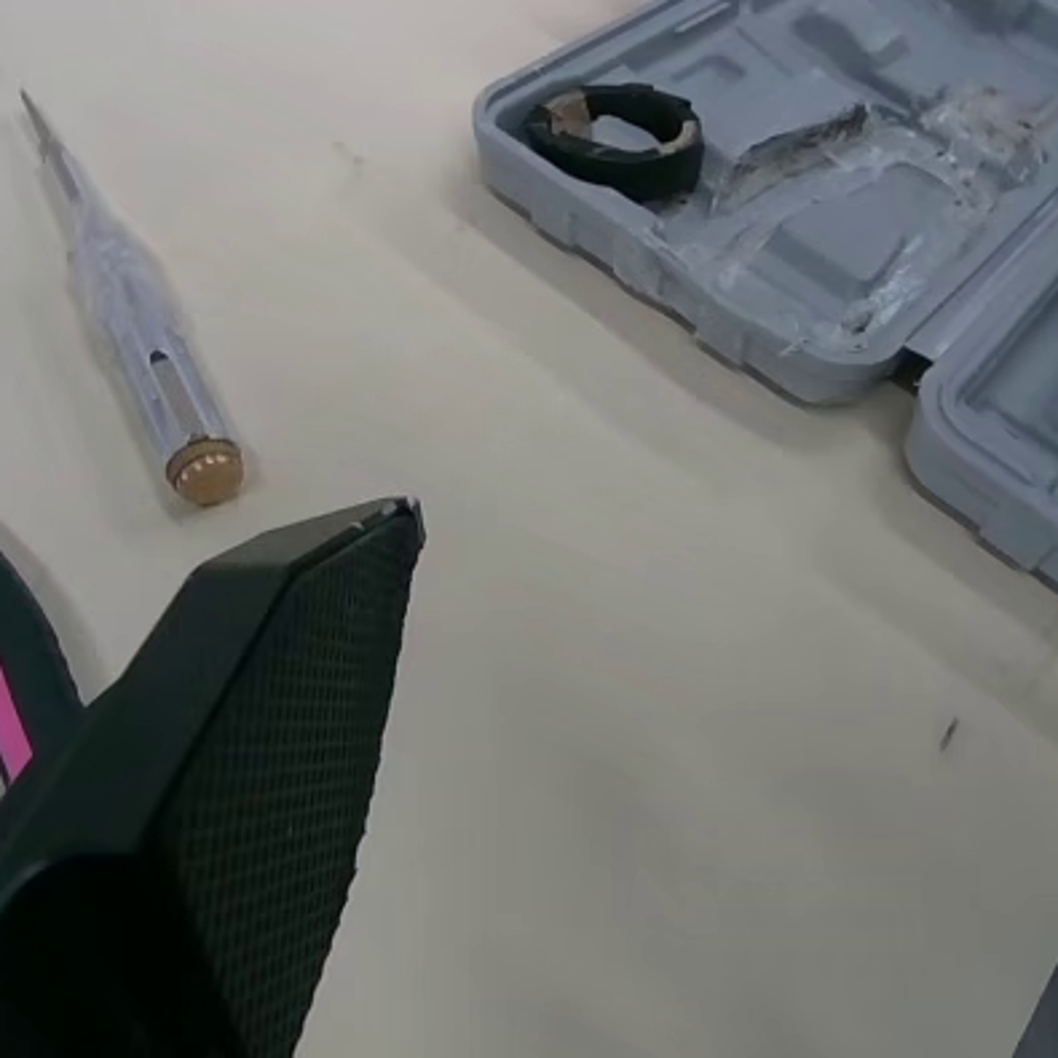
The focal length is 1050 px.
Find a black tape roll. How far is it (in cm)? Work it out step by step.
Pixel: (662, 172)
Opposite edges: (541, 104), (701, 165)
Size in pixels = sqrt((701 - 541)^2 + (165 - 104)^2) = 171 px
Actual size: about 4.4 cm
Depth = focal length * actual size / size in pixels = 1050 * 4.4 / 171 = 27.0 cm
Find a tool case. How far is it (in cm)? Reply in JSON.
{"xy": [968, 186], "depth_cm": 28.4}
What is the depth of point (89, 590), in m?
0.183
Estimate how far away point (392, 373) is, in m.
0.223
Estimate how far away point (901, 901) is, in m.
0.175
